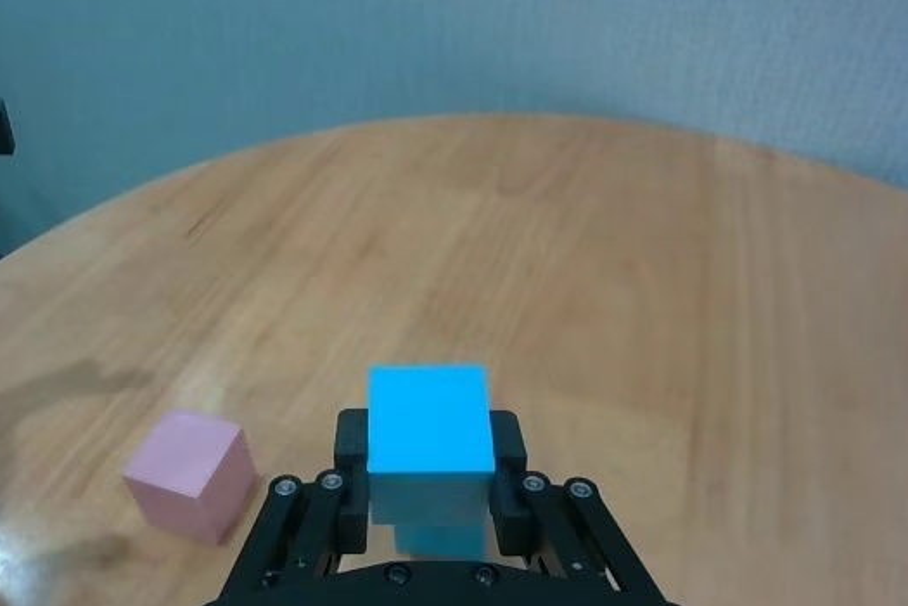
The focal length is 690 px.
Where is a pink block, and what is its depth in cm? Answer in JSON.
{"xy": [192, 470], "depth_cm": 22.5}
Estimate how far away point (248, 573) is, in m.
0.121
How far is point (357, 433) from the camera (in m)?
0.155
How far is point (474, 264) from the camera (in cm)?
34.6
